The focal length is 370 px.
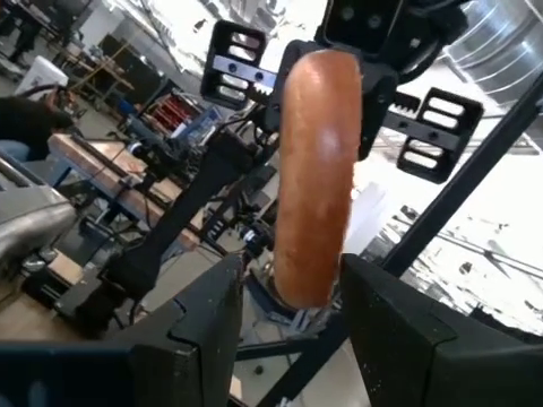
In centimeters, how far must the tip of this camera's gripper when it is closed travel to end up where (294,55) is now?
17.0

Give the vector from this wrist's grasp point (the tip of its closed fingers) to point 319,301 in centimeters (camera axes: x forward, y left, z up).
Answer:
(0.1, -0.7, -0.9)

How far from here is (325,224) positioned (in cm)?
10.2

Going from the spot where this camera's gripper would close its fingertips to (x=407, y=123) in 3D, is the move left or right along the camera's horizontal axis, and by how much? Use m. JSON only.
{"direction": "right", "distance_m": 0.084}

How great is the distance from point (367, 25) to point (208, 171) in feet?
1.277

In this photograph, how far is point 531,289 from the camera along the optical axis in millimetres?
4241

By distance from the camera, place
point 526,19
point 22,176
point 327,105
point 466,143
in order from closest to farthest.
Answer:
point 327,105 < point 466,143 < point 22,176 < point 526,19

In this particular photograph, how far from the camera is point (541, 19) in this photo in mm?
2217

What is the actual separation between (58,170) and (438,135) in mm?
1795

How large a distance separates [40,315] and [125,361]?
0.670m

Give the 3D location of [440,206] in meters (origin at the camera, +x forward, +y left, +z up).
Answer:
(0.661, -0.303, -0.005)

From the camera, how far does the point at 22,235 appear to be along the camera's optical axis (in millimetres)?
397

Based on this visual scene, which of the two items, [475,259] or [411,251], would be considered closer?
[411,251]

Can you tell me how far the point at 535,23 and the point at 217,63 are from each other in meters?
2.732

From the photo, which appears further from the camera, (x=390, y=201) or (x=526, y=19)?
(x=390, y=201)

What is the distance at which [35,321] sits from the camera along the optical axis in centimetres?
55.9

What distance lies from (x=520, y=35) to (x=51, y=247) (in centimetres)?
277.6

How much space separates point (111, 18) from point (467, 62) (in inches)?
172.04

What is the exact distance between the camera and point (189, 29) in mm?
4884

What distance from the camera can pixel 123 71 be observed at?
478.1cm

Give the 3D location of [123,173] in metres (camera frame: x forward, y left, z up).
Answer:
(1.681, 0.683, 0.139)

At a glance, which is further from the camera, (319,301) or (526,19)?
(526,19)

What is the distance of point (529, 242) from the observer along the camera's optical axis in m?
4.137

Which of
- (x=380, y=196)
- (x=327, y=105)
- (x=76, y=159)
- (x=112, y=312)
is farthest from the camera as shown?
(x=380, y=196)

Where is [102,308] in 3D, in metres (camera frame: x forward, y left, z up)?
(0.623, 0.292, -0.181)

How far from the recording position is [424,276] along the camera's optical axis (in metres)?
4.757

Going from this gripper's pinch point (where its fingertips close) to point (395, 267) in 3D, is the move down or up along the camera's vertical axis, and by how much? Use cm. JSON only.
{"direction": "down", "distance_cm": 9.6}
